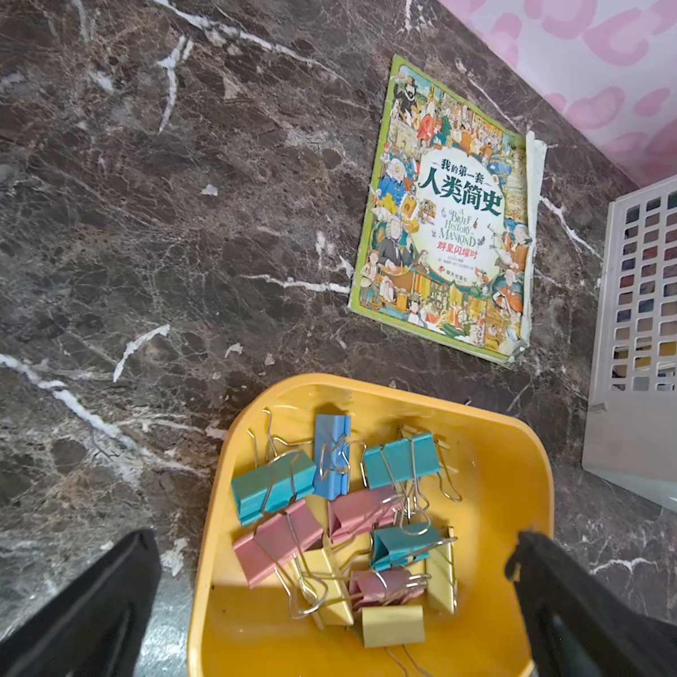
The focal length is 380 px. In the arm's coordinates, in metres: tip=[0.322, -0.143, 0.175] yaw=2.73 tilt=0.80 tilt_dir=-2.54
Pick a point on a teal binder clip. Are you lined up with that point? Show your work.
Teal binder clip: pixel (401, 546)
Where the gripper would land, going straight down: (210, 470)
Error right in the image ≈ 0.126 m
Error up in the image ≈ -0.053 m
Image right, in the arm's axes = (cos(yaw), sin(yaw)) = (cos(2.73), sin(2.73)) = (-0.916, 0.400)
Image up, in the arm's axes = (-sin(yaw), cos(yaw)) = (-0.400, -0.916)
Move = error right · image right + error up · image up = 0.126 · (-0.916, 0.400) + (-0.053) · (-0.400, -0.916) = (-0.094, 0.099) m
Goal = tip + move = (0.322, -0.143) + (-0.094, 0.099) = (0.228, -0.044) m
Distance to move = √((-0.094)² + 0.099²) = 0.137 m
Lined up (within 0.02 m)? 0.137 ≥ 0.02, so no
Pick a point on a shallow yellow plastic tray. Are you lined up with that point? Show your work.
Shallow yellow plastic tray: pixel (247, 640)
Where the gripper would land, going straight down: (210, 470)
Error right in the image ≈ 0.025 m
Error up in the image ≈ -0.092 m
Image right, in the arm's axes = (cos(yaw), sin(yaw)) = (cos(2.73), sin(2.73)) = (-0.916, 0.400)
Image up, in the arm's axes = (-sin(yaw), cos(yaw)) = (-0.400, -0.916)
Move = error right · image right + error up · image up = 0.025 · (-0.916, 0.400) + (-0.092) · (-0.400, -0.916) = (0.014, 0.094) m
Goal = tip + move = (0.322, -0.143) + (0.014, 0.094) = (0.336, -0.049) m
Distance to move = √(0.014² + 0.094²) = 0.095 m
Lined up (within 0.02 m)? 0.095 ≥ 0.02, so no
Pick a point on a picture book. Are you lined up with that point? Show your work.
Picture book: pixel (447, 247)
Where the gripper would land, going straight down: (210, 470)
Error right in the image ≈ 0.191 m
Error up in the image ≈ 0.167 m
Image right, in the arm's axes = (cos(yaw), sin(yaw)) = (cos(2.73), sin(2.73)) = (-0.916, 0.400)
Image up, in the arm's axes = (-sin(yaw), cos(yaw)) = (-0.400, -0.916)
Move = error right · image right + error up · image up = 0.191 · (-0.916, 0.400) + 0.167 · (-0.400, -0.916) = (-0.242, -0.077) m
Goal = tip + move = (0.322, -0.143) + (-0.242, -0.077) = (0.080, -0.220) m
Distance to move = √((-0.242)² + (-0.077)²) = 0.254 m
Lined up (within 0.02 m)? 0.254 ≥ 0.02, so no
